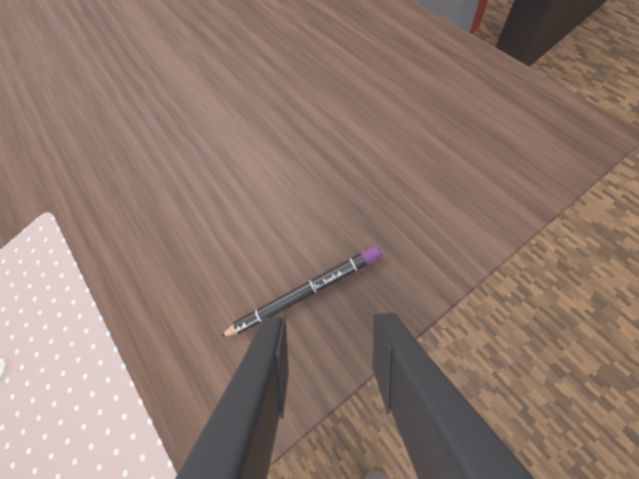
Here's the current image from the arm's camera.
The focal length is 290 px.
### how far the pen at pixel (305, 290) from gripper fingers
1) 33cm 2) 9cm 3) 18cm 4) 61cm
2) 9cm

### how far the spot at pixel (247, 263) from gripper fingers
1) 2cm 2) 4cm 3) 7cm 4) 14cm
4) 14cm

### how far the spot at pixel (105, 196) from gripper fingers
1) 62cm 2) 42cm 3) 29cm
3) 29cm

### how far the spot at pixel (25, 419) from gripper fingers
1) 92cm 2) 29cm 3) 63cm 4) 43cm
2) 29cm

